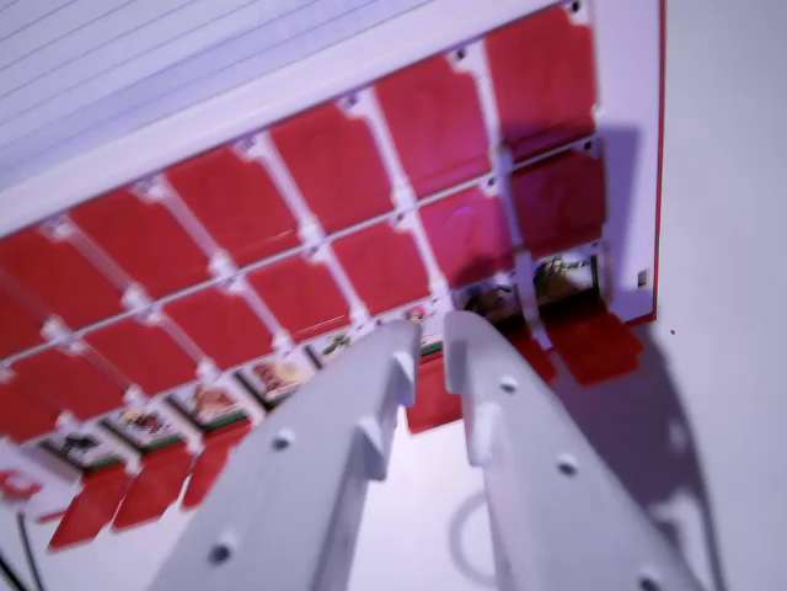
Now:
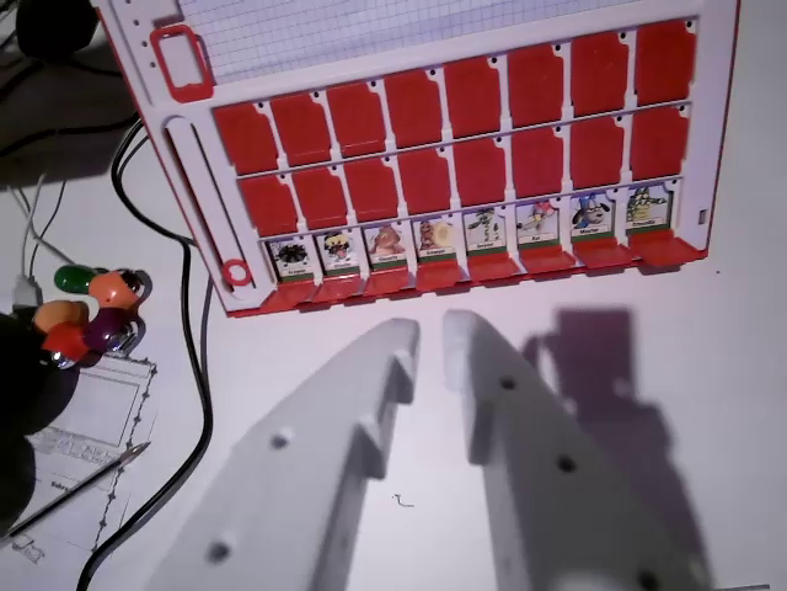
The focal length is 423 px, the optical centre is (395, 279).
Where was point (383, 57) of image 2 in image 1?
[48, 181]
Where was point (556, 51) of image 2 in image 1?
[352, 108]
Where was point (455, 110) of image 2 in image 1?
[220, 230]
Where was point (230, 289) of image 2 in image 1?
[23, 500]
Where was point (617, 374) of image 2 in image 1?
hidden
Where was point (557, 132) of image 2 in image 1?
[399, 224]
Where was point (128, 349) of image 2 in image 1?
out of view
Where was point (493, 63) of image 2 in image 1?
[250, 150]
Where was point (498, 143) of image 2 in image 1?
[315, 257]
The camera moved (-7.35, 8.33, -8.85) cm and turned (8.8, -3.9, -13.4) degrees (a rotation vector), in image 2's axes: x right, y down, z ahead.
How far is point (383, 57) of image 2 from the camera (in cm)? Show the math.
Same point in image 1: (48, 181)
Lens distortion: small
Without the rotation = (48, 181) rotated by (-8.8, 3.9, 13.4) degrees = (126, 183)
Shift in x = 126 - 383 = -257 px
Pixels from centre = 126 - 395 = -269 px
Depth = (focal length * move right - pixels from centre * move ahead) / shift = (423 * (-7.35) - (-269) * (-8.85)) / (-257) = (-3109.05 - 2380.65) / (-257) = -5489.7 / (-257) = 21.4 cm
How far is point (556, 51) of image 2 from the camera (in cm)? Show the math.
Same point in image 1: (352, 108)
Lens distortion: small
Without the rotation = (352, 108) rotated by (-8.8, 3.9, 13.4) degrees = (413, 178)
Shift in x = 413 - 556 = -143 px
Pixels from centre = 413 - 395 = 18 px
Depth = (focal length * move right - pixels from centre * move ahead) / shift = (423 * (-7.35) - 18 * (-8.85)) / (-143) = (-3109.05 - (-159.3)) / (-143) = -2949.75 / (-143) = 20.6 cm
